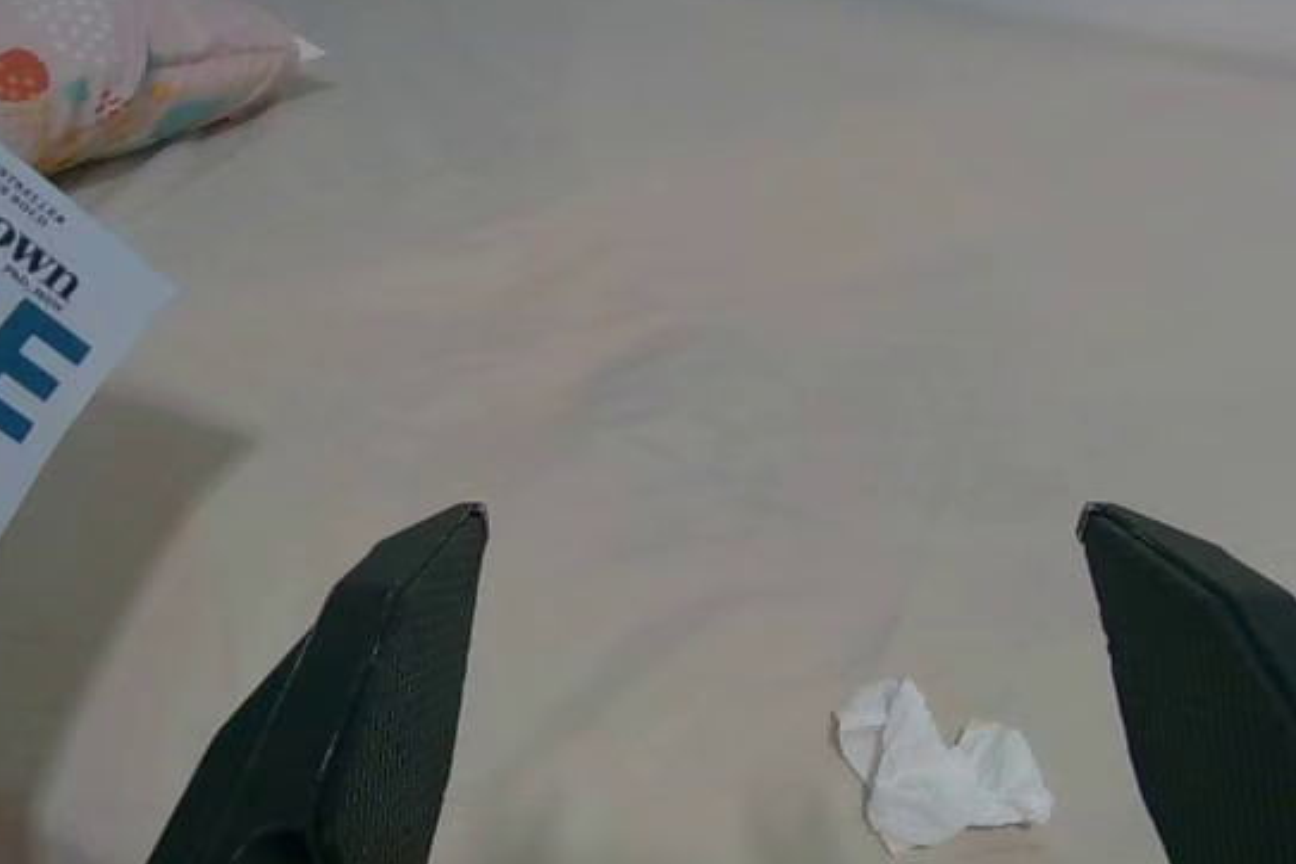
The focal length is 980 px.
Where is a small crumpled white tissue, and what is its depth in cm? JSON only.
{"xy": [941, 767], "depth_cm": 30.9}
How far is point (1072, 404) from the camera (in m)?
0.464
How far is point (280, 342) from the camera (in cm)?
50.2
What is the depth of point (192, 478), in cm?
42.8
